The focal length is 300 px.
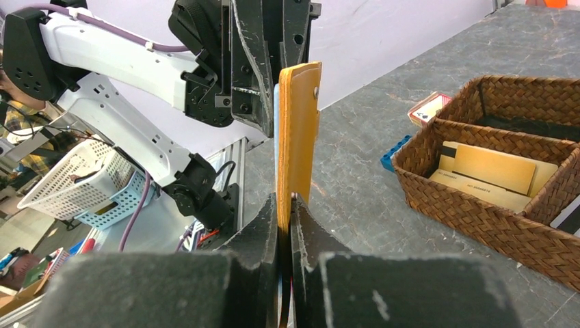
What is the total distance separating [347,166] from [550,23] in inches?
17.59

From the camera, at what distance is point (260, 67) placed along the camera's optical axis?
198 millimetres

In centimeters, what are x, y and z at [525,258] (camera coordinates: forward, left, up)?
(27.2, -22.0, -8.7)

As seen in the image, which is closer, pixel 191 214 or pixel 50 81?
pixel 50 81

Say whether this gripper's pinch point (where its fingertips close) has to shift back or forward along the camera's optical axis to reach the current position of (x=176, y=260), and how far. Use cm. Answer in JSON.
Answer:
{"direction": "back", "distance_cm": 11.6}

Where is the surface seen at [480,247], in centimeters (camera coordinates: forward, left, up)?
(31.8, -20.8, -8.9)

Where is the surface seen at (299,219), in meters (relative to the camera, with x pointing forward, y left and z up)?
(0.105, -0.004, -0.019)

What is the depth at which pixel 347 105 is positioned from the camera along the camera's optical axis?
2.246ft

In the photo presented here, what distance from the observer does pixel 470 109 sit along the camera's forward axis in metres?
0.417

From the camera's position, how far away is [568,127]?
1.148 feet

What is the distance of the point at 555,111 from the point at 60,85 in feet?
2.063

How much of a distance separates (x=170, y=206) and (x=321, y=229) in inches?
29.52

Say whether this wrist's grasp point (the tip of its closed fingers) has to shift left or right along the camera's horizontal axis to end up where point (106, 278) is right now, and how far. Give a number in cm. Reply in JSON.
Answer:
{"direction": "left", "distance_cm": 1.8}

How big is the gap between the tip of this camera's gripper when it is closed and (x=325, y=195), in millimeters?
362

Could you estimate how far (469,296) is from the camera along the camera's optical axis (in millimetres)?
31

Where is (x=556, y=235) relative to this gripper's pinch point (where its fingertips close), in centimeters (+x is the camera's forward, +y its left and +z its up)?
(7.5, -20.7, -3.7)

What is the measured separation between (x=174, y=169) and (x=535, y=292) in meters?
0.478

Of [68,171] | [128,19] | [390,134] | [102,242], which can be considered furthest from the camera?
[68,171]

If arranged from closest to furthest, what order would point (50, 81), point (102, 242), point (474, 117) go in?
point (50, 81), point (474, 117), point (102, 242)

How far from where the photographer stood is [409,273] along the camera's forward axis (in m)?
0.032

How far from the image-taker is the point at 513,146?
0.317 m

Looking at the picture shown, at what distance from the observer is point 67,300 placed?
31 millimetres

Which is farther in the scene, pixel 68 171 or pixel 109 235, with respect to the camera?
pixel 68 171

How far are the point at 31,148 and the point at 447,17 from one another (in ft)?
3.597

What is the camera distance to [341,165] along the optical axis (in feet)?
1.769

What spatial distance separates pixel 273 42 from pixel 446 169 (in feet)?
0.977

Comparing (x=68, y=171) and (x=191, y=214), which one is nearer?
(x=191, y=214)
